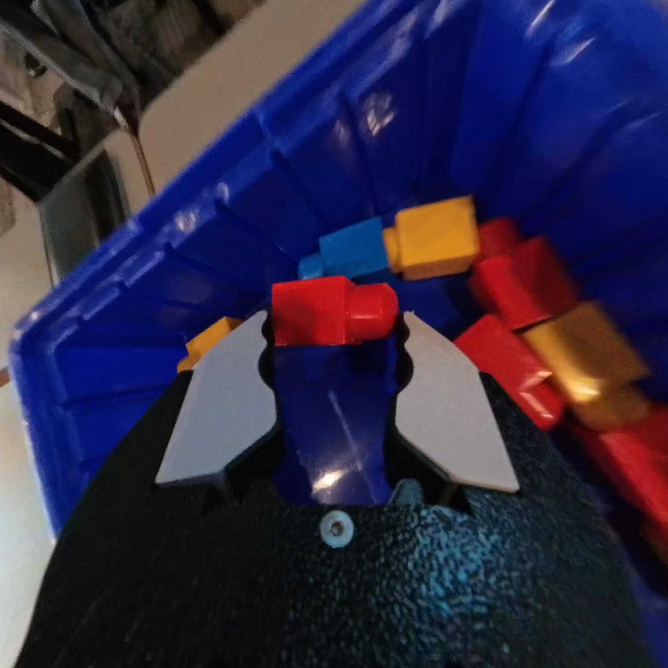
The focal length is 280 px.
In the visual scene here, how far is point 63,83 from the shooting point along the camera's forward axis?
1668mm

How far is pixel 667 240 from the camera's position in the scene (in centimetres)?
8.6

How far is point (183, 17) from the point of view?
136.0cm

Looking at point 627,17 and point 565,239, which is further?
point 565,239

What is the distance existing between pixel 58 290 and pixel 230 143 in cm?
11.0

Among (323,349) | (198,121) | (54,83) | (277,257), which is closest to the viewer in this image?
(277,257)

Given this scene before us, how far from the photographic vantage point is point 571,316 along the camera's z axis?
12.8 cm

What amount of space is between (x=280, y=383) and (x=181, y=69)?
6.104ft

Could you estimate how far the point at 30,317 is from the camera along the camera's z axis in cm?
14.1

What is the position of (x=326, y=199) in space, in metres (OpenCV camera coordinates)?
(-0.004, -0.071, 0.149)

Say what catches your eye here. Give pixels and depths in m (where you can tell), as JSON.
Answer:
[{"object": "small yellow block", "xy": [209, 336]}, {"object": "blue block", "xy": [354, 249], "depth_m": 0.163}, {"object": "blue bin", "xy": [362, 144], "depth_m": 0.128}, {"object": "red one-stud block", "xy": [325, 310], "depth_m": 0.127}]

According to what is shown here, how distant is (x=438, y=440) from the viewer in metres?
0.07

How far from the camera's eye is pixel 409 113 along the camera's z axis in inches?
4.92

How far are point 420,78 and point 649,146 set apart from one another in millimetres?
81

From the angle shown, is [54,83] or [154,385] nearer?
[154,385]

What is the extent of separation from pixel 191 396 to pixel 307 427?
0.423ft

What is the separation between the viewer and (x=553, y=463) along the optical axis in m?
0.07

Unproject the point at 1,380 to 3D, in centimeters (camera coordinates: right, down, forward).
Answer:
(-38.6, 5.4, 32.6)
